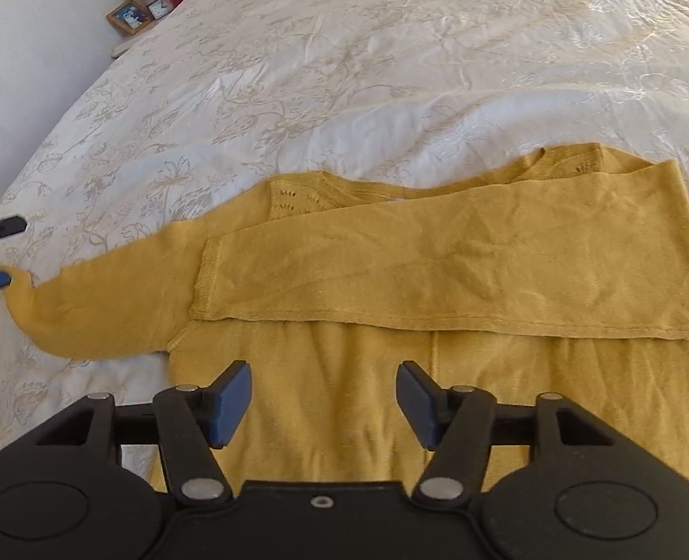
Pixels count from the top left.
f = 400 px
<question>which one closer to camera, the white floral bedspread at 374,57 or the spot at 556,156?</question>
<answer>The spot at 556,156.</answer>
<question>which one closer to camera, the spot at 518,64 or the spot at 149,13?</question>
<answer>The spot at 518,64.</answer>
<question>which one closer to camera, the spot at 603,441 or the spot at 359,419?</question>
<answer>The spot at 603,441.</answer>
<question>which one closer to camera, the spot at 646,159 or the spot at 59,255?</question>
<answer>The spot at 646,159.</answer>
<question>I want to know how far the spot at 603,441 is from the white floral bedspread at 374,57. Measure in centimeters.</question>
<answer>49.1 centimetres.</answer>
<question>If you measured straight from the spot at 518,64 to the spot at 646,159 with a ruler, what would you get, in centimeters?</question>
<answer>18.0 centimetres.</answer>
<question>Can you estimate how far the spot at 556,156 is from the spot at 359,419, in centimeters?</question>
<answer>24.8 centimetres.</answer>
